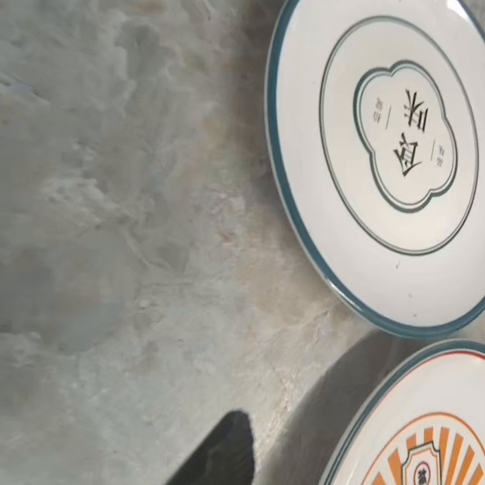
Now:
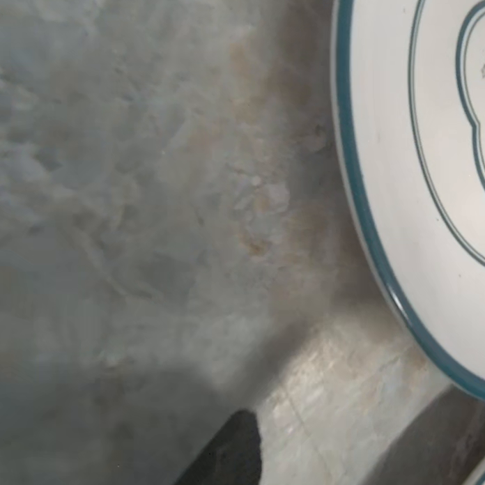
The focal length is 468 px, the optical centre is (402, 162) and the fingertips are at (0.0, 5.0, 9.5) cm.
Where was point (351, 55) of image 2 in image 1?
[277, 113]
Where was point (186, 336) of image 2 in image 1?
[185, 291]
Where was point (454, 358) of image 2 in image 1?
[368, 306]
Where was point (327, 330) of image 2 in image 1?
[276, 291]
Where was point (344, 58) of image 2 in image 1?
[273, 115]
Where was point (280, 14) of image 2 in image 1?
[232, 93]
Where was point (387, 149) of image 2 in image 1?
[308, 172]
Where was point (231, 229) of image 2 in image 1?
[209, 225]
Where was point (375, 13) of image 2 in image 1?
[292, 85]
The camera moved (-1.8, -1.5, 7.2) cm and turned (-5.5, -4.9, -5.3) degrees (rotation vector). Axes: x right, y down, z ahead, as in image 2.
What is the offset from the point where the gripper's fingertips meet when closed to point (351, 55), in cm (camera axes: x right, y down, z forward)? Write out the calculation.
Same point in image 1: (277, 113)
Lens distortion: small
With the camera's turn undone = (277, 113) rotated by (5.5, 4.9, 5.3) degrees = (324, 59)
Shift in x = 324 - 351 = -27 px
Pixels from centre = 324 - 402 = -78 px
Depth = (focal length * move right - pixels from centre * move ahead) / shift = (468 * (-1.8) - (-78) * 7.2) / (-27) = (-842.4 - (-561.6)) / (-27) = -280.8 / (-27) = 10.4 cm
Right of the camera ~ -1.1 cm
Down from the camera ~ -2.2 cm
Offset = (right, down, depth) - fingertips = (-1.1, -2.2, 10.4) - (0.0, 5.0, 9.5) = (-1.1, -7.2, 0.9) cm
Between the fingers? no
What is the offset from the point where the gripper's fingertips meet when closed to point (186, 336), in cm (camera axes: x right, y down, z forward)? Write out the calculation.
Same point in image 1: (185, 291)
Lens distortion: small
With the camera's turn undone = (185, 291) rotated by (5.5, 4.9, 5.3) degrees = (227, 223)
Shift in y = 223 - 336 = -113 px
Pixels from centre = 223 - 162 = 61 px
Depth = (focal length * move down - pixels from centre * move ahead) / shift = (468 * (-1.5) - 61 * 7.2) / (-113) = (-702 - 439.2) / (-113) = -1141.2 / (-113) = 10.1 cm
Right of the camera ~ -4.7 cm
Down from the camera ~ 3.5 cm
Offset = (right, down, depth) - fingertips = (-4.7, 3.5, 10.1) - (0.0, 5.0, 9.5) = (-4.7, -1.5, 0.6) cm
Between the fingers? maybe
